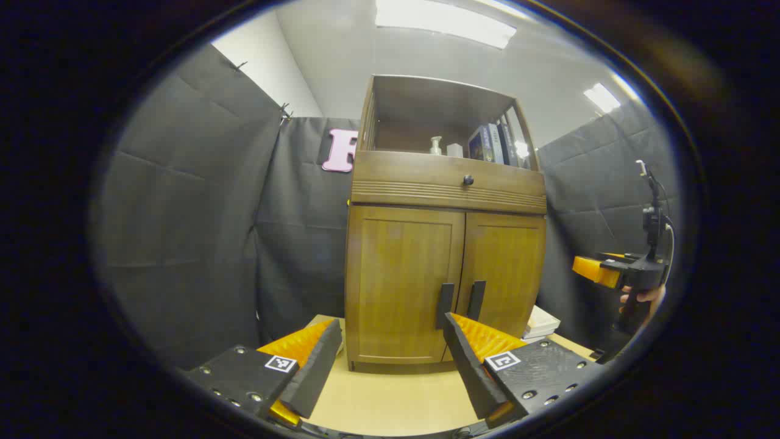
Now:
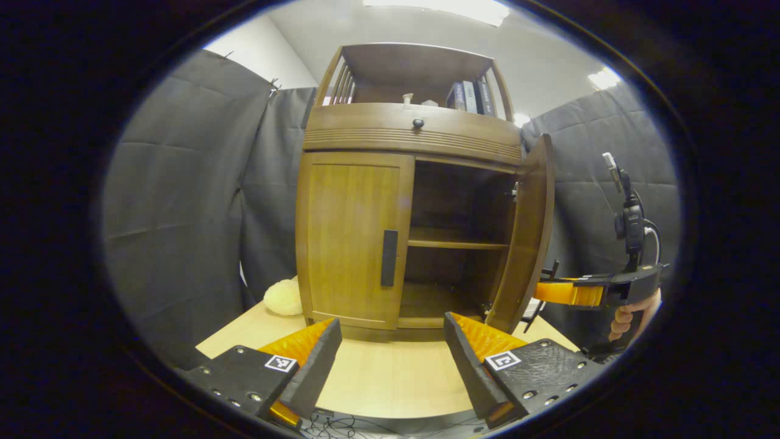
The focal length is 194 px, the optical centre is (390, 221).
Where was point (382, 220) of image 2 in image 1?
[435, 274]
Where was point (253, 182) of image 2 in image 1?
[268, 220]
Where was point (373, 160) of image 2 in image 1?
[427, 216]
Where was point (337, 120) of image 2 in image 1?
[388, 172]
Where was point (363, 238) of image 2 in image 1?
[418, 289]
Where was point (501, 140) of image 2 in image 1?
[531, 192]
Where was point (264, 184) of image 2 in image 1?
[280, 222]
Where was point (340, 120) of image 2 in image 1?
[391, 172]
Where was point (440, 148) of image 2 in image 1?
[486, 204]
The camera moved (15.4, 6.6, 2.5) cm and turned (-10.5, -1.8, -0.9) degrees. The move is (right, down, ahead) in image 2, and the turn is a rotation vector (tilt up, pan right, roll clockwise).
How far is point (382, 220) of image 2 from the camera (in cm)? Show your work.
Same point in image 1: (435, 274)
Lens distortion: too large to triangulate
Depth by eye ~ 47.7 cm
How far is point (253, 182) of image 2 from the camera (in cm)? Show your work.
Same point in image 1: (268, 220)
Lens distortion: too large to triangulate
Depth by eye ~ 97.6 cm
